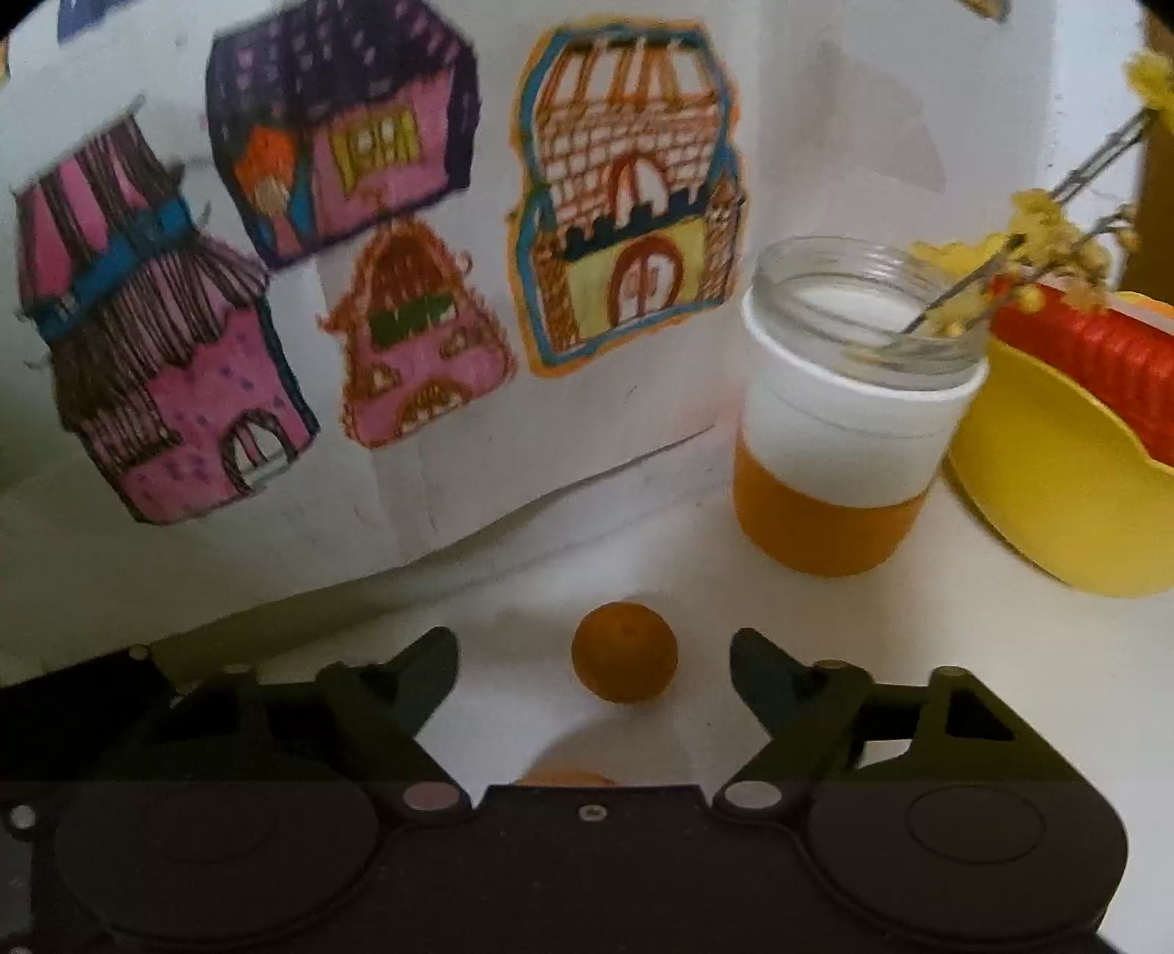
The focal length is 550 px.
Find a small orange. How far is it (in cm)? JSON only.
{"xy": [621, 650], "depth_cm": 16.0}
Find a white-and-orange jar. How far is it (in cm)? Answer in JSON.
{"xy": [853, 409], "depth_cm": 14.1}
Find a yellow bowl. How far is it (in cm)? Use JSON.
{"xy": [1049, 465], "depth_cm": 14.1}
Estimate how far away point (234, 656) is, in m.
0.178
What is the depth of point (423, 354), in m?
0.134
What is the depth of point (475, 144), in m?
0.107
